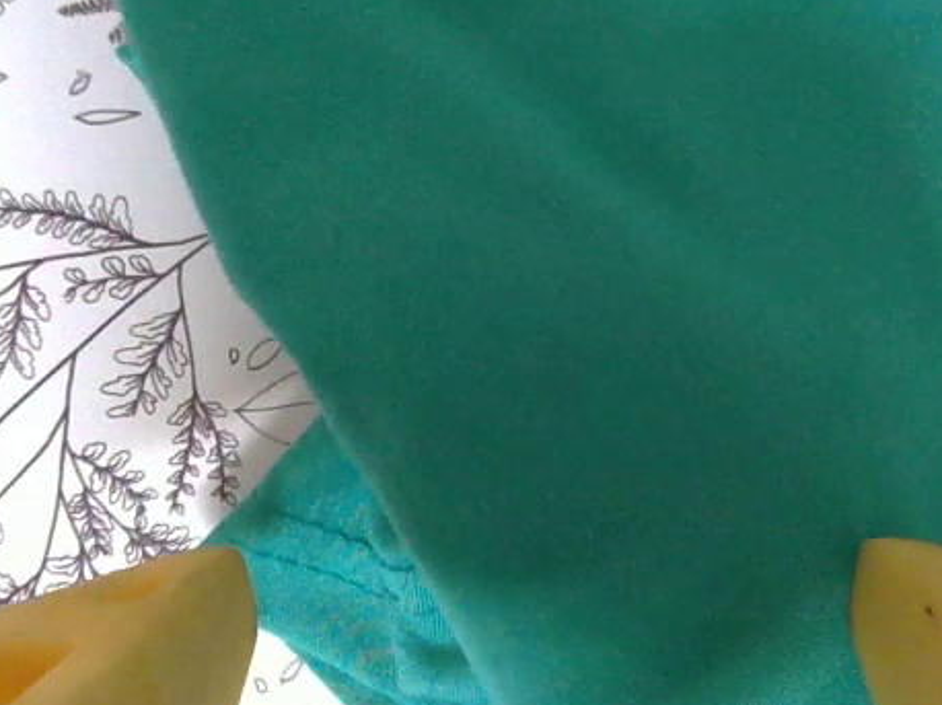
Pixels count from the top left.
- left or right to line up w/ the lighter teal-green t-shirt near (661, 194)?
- Right.
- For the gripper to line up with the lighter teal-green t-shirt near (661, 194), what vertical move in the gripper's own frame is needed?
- 4 centimetres up.
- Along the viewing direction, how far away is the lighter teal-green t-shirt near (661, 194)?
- Roughly 10 centimetres.
